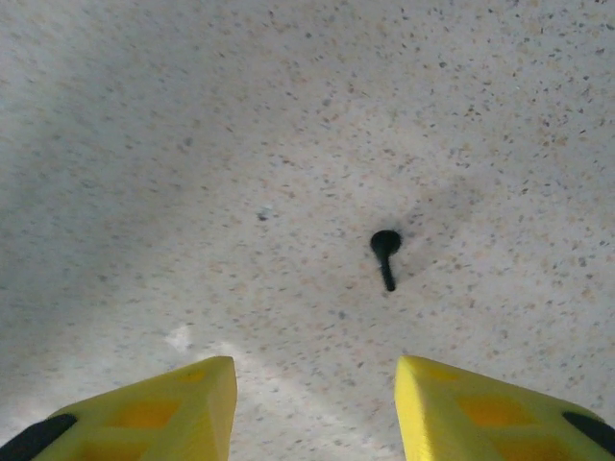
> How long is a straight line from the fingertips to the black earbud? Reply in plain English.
Around 4.5 inches, I'd say.
